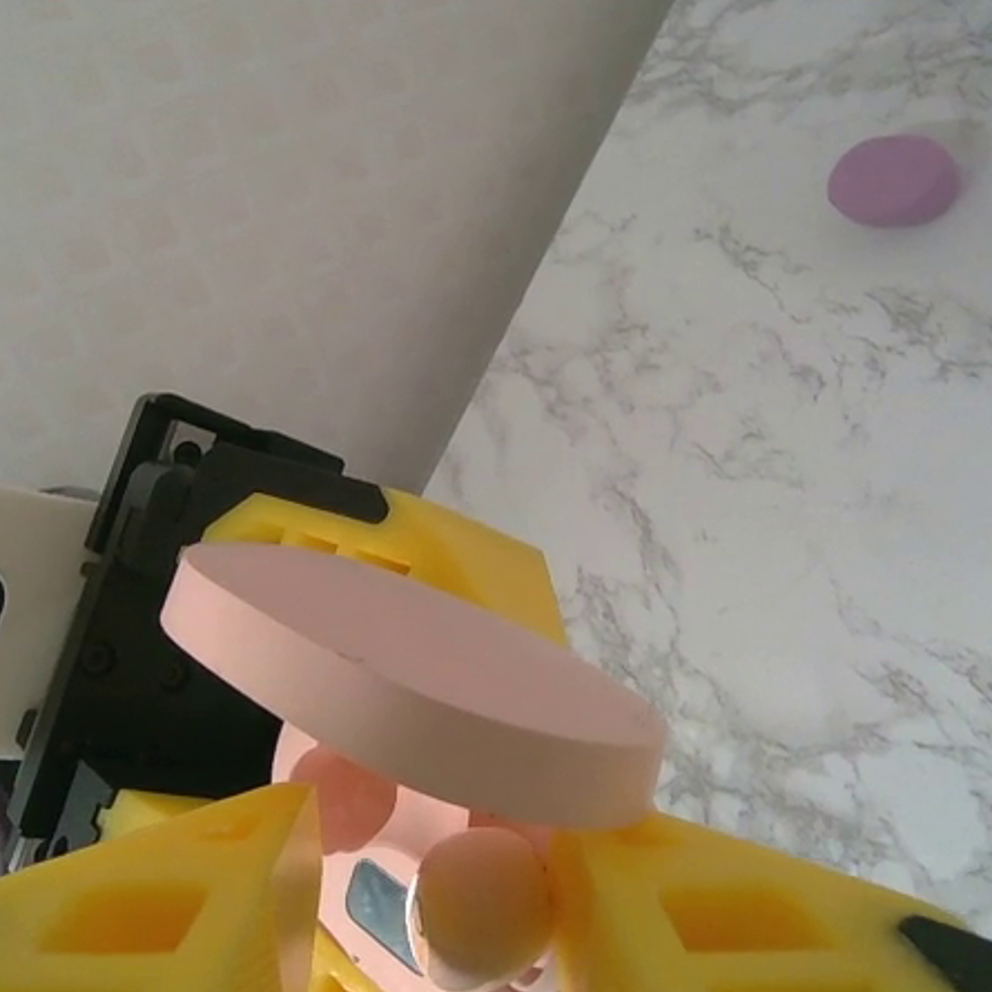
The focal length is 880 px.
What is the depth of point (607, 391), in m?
0.593
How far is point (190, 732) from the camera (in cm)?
16.4
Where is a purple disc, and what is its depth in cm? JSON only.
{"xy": [895, 181], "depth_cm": 42.8}
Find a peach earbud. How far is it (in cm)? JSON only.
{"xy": [480, 895], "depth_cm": 8.2}
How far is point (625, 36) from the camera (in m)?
0.712
